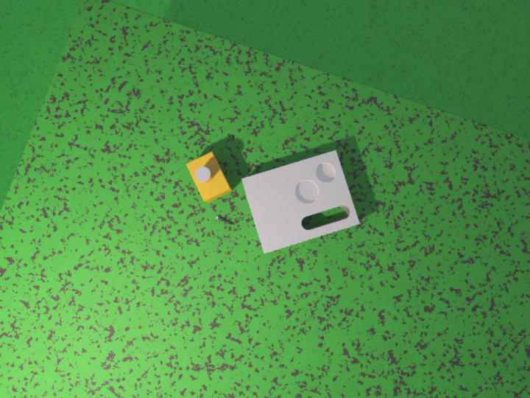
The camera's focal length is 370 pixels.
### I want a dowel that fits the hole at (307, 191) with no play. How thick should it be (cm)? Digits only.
4

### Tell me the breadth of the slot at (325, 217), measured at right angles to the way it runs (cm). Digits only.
2

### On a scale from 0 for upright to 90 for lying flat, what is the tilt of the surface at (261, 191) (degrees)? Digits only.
90

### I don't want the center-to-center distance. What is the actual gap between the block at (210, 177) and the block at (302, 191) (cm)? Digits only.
2

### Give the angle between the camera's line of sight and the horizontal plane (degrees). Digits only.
86

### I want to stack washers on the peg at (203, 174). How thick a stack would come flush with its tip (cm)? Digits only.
2

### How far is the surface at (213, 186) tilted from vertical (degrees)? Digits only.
89

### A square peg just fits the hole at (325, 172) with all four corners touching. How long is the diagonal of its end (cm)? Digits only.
3

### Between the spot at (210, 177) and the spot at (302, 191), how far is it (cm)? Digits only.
16

